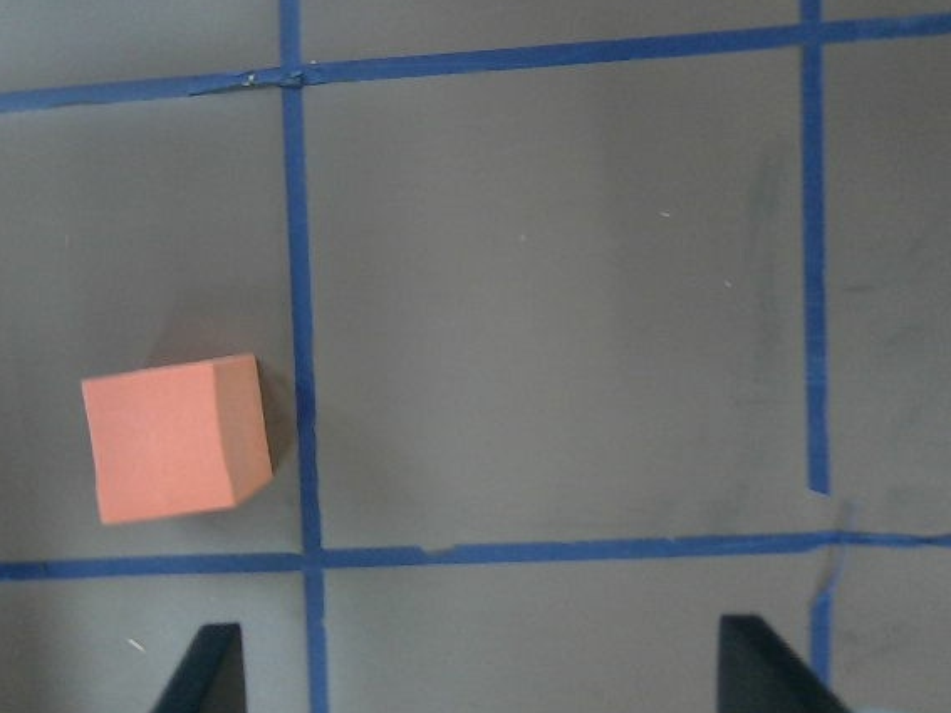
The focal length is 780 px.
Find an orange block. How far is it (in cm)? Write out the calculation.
Location: (176, 431)
Opposite edges: (92, 452), (263, 427)
Apparent size = sqrt((263 - 92)**2 + (452 - 427)**2) = 173 px
Real size ~ 7.7 cm
Distance from the camera = focal length * real size / apparent size = 780 * 7.7 / 173 = 34.7 cm
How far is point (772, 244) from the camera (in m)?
0.360
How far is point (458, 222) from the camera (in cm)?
36.9
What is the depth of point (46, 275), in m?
0.385
